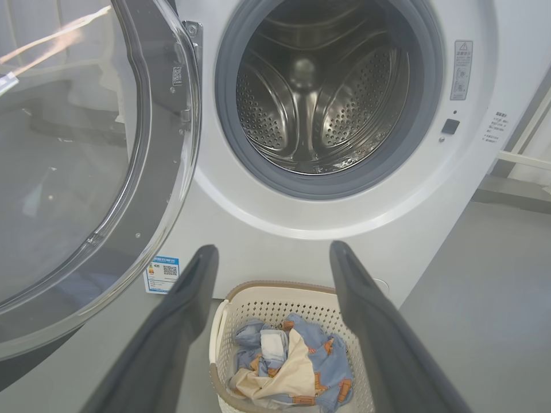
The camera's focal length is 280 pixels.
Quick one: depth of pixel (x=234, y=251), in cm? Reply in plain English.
From the viewpoint of this photo, pixel (x=234, y=251) is 53.7 cm away.

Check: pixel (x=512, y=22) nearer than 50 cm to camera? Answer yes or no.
yes

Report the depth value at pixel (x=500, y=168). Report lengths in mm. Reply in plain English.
From the viewpoint of this photo, pixel (x=500, y=168) is 1395 mm away.

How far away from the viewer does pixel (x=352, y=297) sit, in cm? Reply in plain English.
Looking through the camera, pixel (x=352, y=297) is about 8.7 cm away.

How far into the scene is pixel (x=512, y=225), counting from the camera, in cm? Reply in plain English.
The distance between the lens and pixel (x=512, y=225) is 117.5 cm.

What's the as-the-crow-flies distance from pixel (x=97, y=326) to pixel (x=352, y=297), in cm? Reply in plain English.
As the crow flies, pixel (x=97, y=326) to pixel (x=352, y=297) is 61.7 cm.

